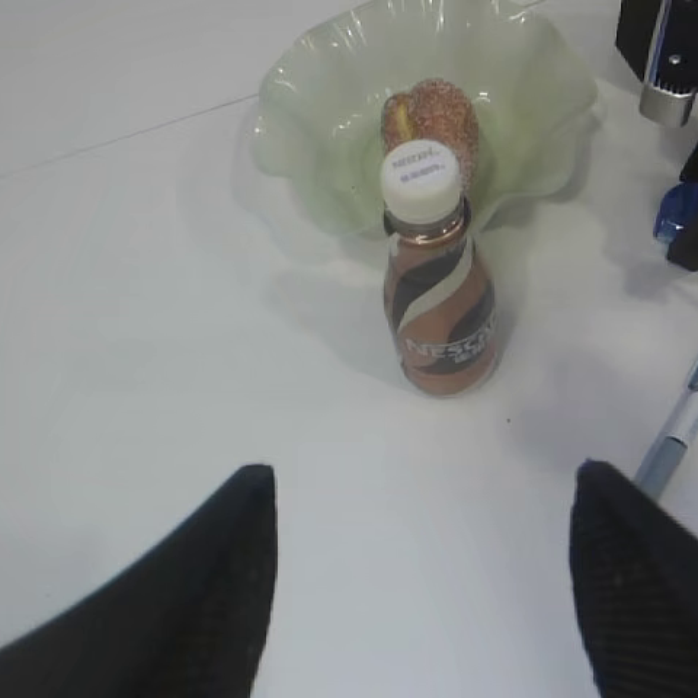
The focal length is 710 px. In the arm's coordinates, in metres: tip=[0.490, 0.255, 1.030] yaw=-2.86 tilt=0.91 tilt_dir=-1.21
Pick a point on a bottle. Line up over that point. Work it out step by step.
Bottle: pixel (439, 298)
Where the gripper would land: (468, 670)
Offset right in the image ≈ -0.004 m
Offset up in the image ≈ 0.143 m
Image right, in the arm's axes = (cos(yaw), sin(yaw)) = (cos(-2.86), sin(-2.86)) = (-0.961, -0.278)
Image up, in the arm's axes = (-sin(yaw), cos(yaw)) = (0.278, -0.961)
Move = offset right · image right + offset up · image up = -0.004 · (-0.961, -0.278) + 0.143 · (0.278, -0.961) = (0.044, -0.136) m
Goal = tip + move = (0.490, 0.255) + (0.044, -0.136) = (0.534, 0.119) m
Distance to move = √(0.044² + (-0.136)²) = 0.143 m
Already lined up (within 0.02 m)? 0.143 ≥ 0.02, so no
